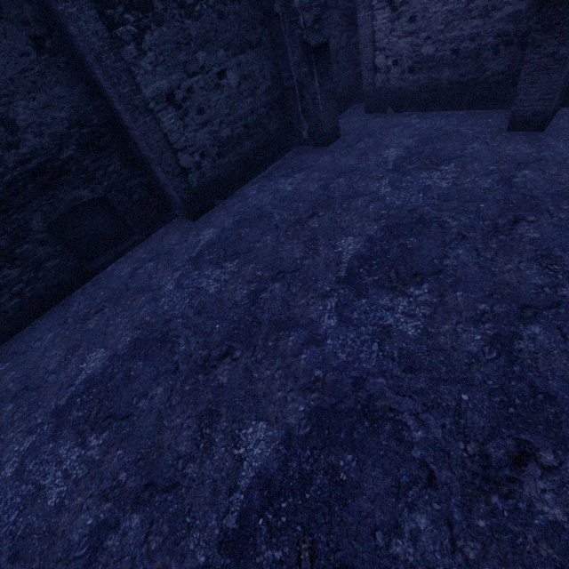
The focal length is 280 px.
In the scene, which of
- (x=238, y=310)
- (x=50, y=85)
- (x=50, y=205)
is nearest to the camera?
(x=238, y=310)

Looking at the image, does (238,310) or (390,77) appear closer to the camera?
(238,310)

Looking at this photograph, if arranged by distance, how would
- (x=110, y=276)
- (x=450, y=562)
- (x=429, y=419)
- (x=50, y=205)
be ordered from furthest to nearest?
(x=110, y=276), (x=50, y=205), (x=429, y=419), (x=450, y=562)

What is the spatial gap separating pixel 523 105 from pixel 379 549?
24.6ft

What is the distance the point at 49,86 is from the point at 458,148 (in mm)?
7948

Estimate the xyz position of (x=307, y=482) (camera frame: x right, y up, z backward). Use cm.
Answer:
(22, -191, -275)

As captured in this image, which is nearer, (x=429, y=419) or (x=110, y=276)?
(x=429, y=419)

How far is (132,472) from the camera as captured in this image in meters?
3.29

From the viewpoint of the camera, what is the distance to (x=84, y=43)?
4711 mm

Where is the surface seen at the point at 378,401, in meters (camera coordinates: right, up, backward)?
(1.01, -1.26, -3.06)

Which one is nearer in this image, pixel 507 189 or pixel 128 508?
pixel 128 508

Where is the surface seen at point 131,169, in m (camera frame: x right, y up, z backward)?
(-3.49, 2.62, -6.47)

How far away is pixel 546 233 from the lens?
12.9ft

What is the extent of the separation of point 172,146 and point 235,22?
3023 mm

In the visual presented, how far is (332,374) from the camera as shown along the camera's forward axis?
3.41 metres

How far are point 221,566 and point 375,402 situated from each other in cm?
203

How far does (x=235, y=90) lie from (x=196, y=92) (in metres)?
1.02

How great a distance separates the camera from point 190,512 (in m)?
2.85

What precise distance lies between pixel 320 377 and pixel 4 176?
6408 millimetres

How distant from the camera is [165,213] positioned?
7406mm

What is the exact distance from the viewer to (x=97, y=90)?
5.57m

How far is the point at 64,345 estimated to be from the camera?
5258 millimetres

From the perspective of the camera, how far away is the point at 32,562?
2.95 metres
